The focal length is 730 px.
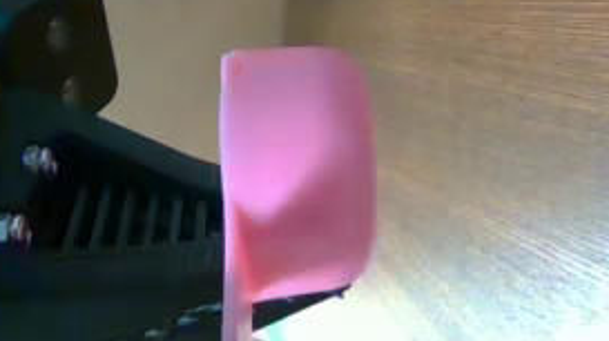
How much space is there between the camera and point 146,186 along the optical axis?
147mm

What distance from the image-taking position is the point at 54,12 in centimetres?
18.7

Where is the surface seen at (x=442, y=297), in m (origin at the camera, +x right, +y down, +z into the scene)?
(0.081, 0.075, 0.447)

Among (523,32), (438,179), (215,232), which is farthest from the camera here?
(438,179)

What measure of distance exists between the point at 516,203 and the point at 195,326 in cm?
26.8

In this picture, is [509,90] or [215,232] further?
[509,90]

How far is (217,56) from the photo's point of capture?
2.661 feet

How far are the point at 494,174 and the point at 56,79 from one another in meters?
0.259

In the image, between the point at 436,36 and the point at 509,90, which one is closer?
the point at 509,90

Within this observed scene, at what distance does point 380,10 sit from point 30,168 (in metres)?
0.439

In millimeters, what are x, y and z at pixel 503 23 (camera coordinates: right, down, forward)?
(100, -75, 378)

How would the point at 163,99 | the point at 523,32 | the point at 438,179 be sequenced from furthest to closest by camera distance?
the point at 163,99, the point at 438,179, the point at 523,32

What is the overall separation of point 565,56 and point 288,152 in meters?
0.248

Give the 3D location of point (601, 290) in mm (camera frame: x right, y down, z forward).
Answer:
(119, 48, 309)

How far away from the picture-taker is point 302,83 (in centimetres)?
12.2

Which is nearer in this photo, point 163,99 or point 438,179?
point 438,179

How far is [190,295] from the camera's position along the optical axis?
0.126 meters

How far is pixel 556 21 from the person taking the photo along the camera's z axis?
1.098 ft

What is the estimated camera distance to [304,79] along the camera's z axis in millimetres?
123

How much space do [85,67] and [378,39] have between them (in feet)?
1.218

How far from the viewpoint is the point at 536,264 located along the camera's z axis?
1.154 feet

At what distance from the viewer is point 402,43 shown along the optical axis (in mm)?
502
